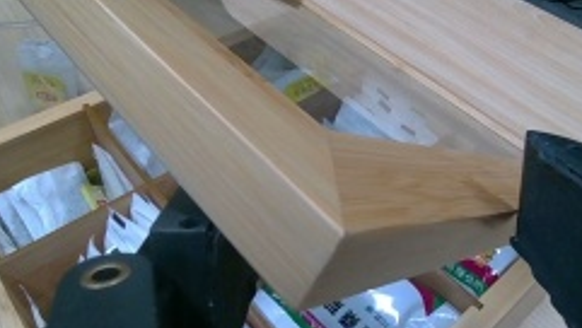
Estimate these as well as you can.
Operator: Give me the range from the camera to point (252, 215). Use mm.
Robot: approximately 70 mm
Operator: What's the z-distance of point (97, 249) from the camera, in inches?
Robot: approximately 9 in
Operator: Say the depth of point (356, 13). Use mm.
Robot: approximately 486 mm
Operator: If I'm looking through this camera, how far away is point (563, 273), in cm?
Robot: approximately 8 cm
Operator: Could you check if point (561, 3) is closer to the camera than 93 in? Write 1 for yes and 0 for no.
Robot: 1
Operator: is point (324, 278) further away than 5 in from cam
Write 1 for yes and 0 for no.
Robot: 0
